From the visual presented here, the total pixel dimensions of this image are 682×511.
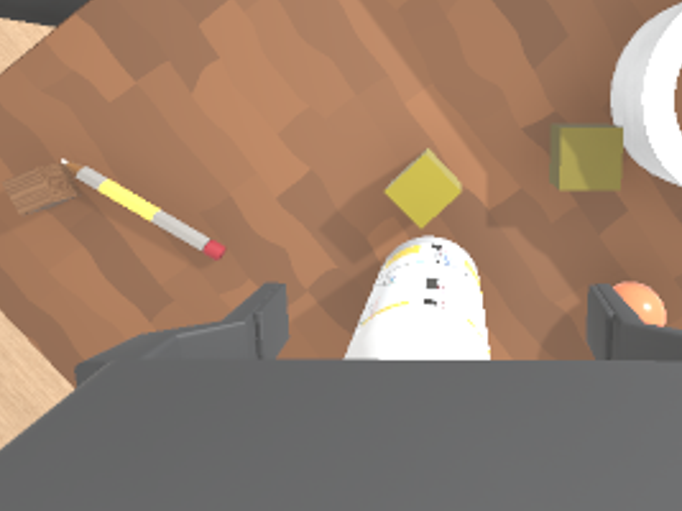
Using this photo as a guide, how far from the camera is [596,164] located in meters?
0.23

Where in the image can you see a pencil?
(146, 210)

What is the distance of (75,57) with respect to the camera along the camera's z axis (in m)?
0.30

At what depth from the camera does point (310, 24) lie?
264mm

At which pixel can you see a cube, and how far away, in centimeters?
(42, 187), 30.8 centimeters

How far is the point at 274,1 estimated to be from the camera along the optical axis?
0.870 feet

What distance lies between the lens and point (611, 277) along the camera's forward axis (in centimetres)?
27.1

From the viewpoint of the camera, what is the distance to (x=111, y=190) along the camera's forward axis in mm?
313

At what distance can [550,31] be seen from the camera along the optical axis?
0.23m

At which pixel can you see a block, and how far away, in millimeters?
(425,187), 252 millimeters

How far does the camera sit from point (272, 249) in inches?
12.32
